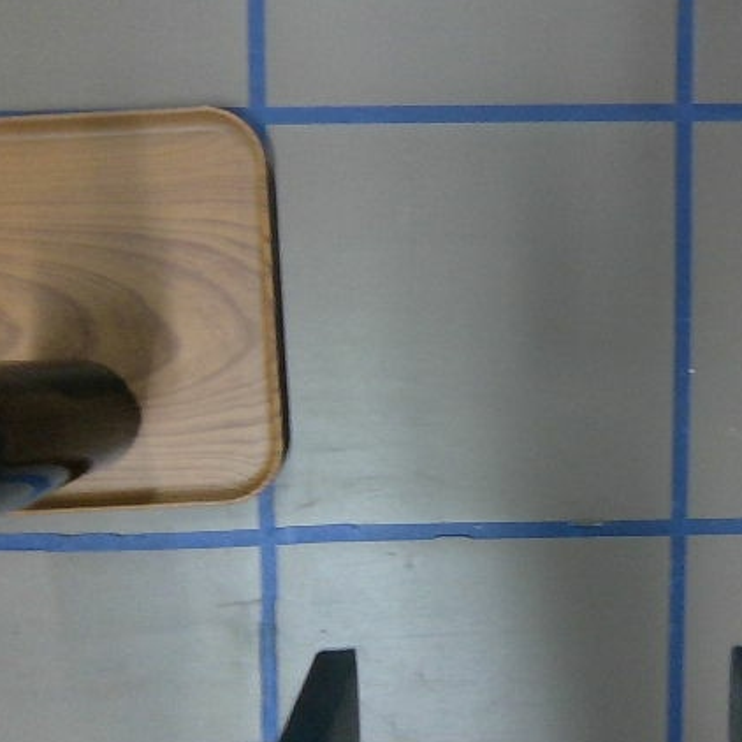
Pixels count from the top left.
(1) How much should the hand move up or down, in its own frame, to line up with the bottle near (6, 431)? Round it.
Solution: It's 2 cm up in the gripper's frame.
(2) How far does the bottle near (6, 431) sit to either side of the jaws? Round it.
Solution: About 21 cm left, I think.
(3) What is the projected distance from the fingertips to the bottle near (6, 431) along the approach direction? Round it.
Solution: 18 cm from the fingertips.
